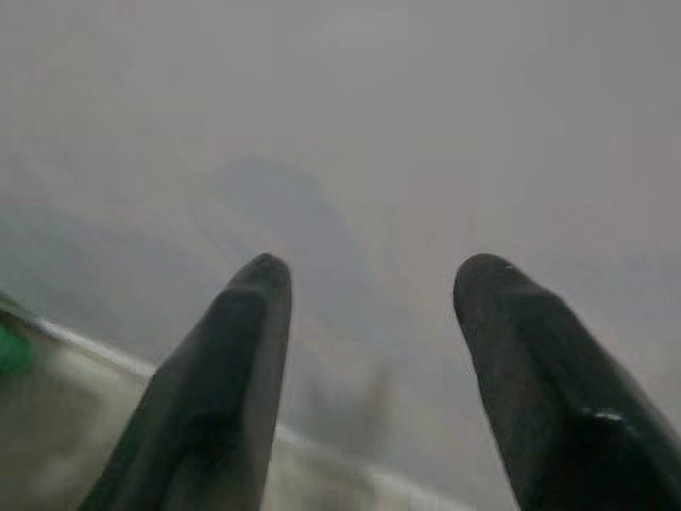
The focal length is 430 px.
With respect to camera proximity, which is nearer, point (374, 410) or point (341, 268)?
point (341, 268)

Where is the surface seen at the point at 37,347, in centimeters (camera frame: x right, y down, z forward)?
(-64.3, 20.0, 92.1)

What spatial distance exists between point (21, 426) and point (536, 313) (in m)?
1.097

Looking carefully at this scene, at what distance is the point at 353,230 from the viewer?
221mm

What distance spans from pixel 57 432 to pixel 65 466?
2.79 inches

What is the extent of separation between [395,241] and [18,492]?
984 millimetres

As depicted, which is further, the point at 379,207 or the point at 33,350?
the point at 33,350

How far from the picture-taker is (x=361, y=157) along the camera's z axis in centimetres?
18.4

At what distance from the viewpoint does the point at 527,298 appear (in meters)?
0.076

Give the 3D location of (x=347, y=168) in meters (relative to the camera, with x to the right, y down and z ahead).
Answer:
(0.004, -0.038, 0.192)

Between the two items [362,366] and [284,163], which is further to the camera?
[362,366]

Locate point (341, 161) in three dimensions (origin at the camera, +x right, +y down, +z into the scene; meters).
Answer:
(0.001, -0.041, 0.191)

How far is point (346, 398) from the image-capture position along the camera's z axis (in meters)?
0.431

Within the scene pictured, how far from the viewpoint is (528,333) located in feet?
0.225

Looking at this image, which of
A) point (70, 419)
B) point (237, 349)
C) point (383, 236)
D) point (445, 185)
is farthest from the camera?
point (70, 419)

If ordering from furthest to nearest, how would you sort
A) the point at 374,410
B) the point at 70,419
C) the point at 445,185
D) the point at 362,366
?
the point at 70,419 > the point at 374,410 > the point at 362,366 > the point at 445,185

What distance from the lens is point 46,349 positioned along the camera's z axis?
92.1 cm

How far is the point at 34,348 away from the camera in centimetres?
91.6

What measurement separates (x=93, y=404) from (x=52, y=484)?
5.83 inches

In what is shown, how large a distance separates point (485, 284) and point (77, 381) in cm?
104.0

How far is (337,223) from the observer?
221mm

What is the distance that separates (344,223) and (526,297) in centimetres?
14.9

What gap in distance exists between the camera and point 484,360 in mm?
82
